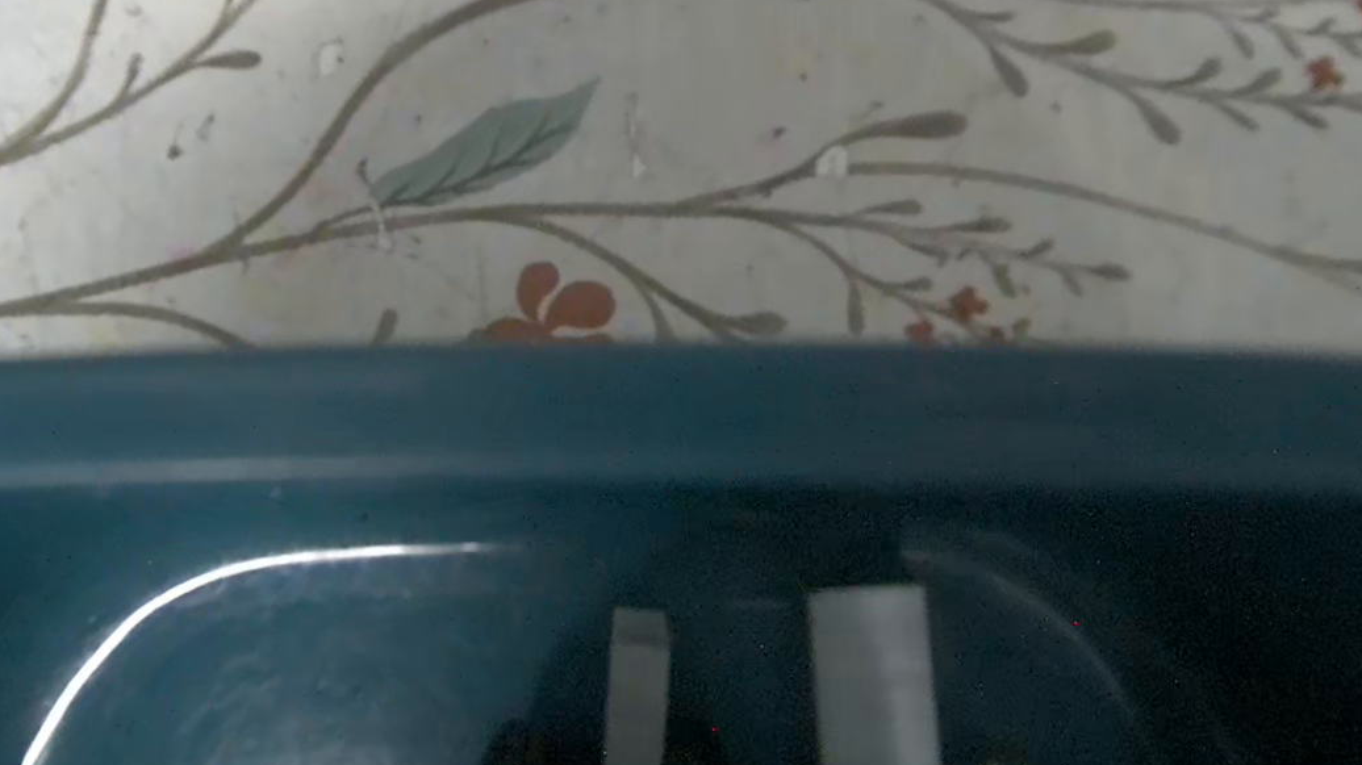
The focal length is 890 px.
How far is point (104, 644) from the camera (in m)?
0.096
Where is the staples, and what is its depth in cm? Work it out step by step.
Pixel: (877, 731)
Endpoints: (816, 733), (938, 722)
Apparent span = sqrt((938 - 816)^2 + (733 - 722)^2) = 122 px
True span: about 1.3 cm
Distance = focal length * true span / apparent span = 890 * 1.3 / 122 = 9.5 cm
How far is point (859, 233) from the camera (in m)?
0.105
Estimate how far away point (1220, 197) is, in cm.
10.4
